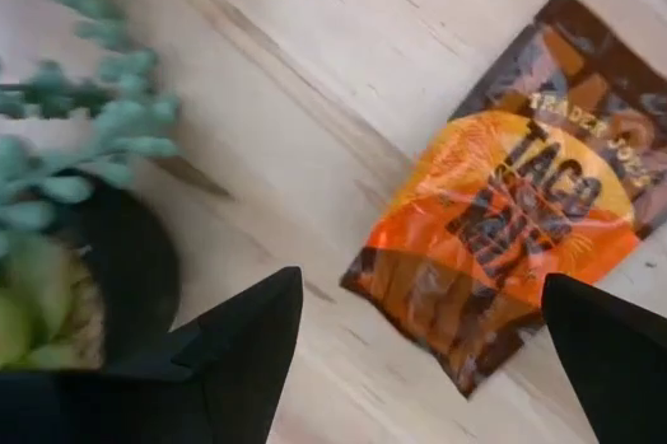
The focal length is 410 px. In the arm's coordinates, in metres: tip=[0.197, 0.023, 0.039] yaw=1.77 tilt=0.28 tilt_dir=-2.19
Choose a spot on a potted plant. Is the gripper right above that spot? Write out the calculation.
Potted plant: at (78, 263)
Going straight down, the gripper lands at: (437, 257)
Error right in the picture: about -0.104 m
Error up in the picture: about 0.002 m
Picture right, in the arm's axes = (cos(yaw), sin(yaw)) = (cos(1.77), sin(1.77)) = (-0.198, 0.980)
Picture up, in the arm's axes = (-sin(yaw), cos(yaw)) = (-0.980, -0.198)
Move = error right * picture right + error up * picture up = -0.104 * (-0.198, 0.980) + 0.002 * (-0.980, -0.198) = (0.019, -0.102) m
Target = tip + move = (0.197, 0.023) + (0.019, -0.102) = (0.216, -0.079) m
Length of the move = sqrt(0.019^2 + (-0.102)^2) = 0.104 m
Lined up (within 0.02 m)? 0.104 >= 0.02, so no
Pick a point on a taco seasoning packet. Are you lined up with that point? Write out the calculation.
Taco seasoning packet: at (577, 149)
Going straight down, the gripper lands at: (437, 257)
Error right in the picture: about 0.045 m
Error up in the picture: about 0.037 m
Picture right, in the arm's axes = (cos(yaw), sin(yaw)) = (cos(1.77), sin(1.77)) = (-0.198, 0.980)
Picture up, in the arm's axes = (-sin(yaw), cos(yaw)) = (-0.980, -0.198)
Move = error right * picture right + error up * picture up = 0.045 * (-0.198, 0.980) + 0.037 * (-0.980, -0.198) = (-0.045, 0.037) m
Target = tip + move = (0.197, 0.023) + (-0.045, 0.037) = (0.152, 0.060) m
Length of the move = sqrt((-0.045)^2 + 0.037^2) = 0.058 m
Lined up (within 0.02 m)? 0.058 >= 0.02, so no
